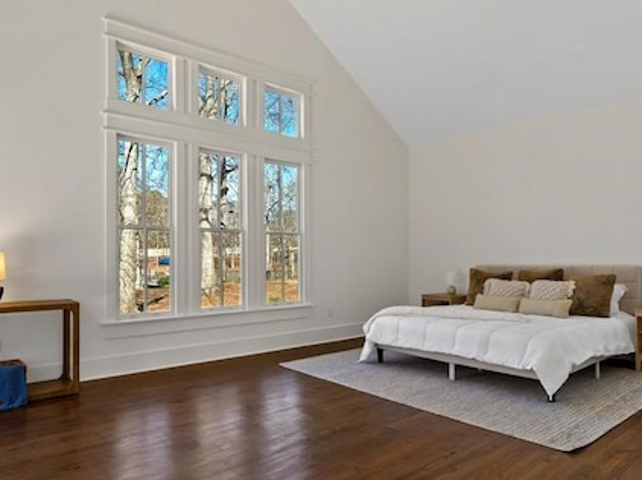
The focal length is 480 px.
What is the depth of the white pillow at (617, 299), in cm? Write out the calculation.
Opposite edges: (621, 283), (613, 316)
True size: about 35.9 cm
Apparent size = sqrt((621 - 613)^2 + (316 - 283)^2) = 34 px
Depth = focal length * true size / apparent size = 480 * 35.9 / 34 = 506.8 cm
